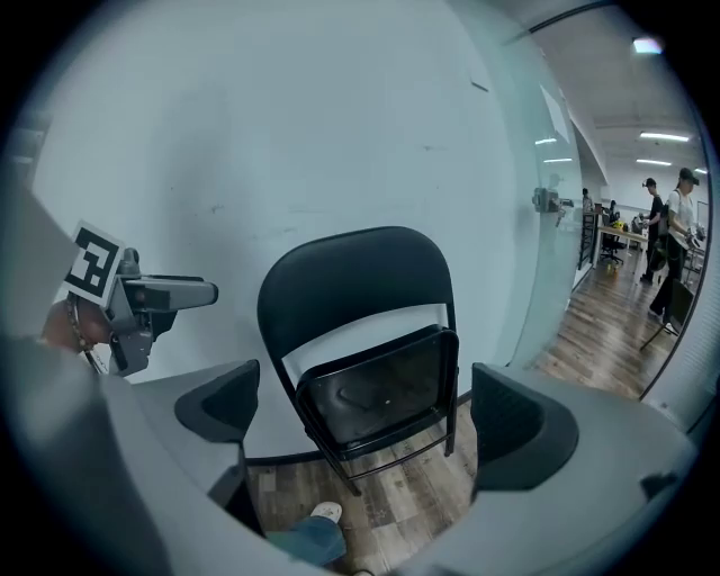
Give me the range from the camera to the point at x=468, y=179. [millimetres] Roughly 382 millimetres.
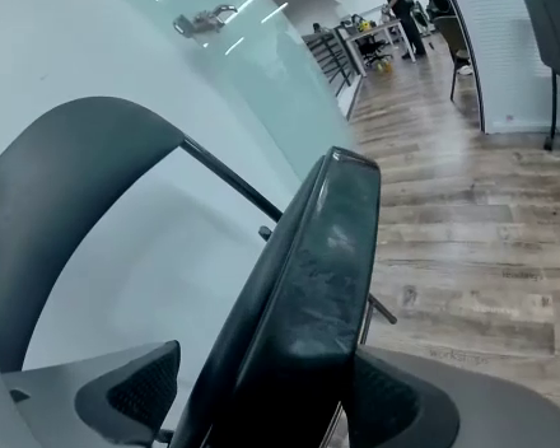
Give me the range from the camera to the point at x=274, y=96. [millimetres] Roughly 639 millimetres.
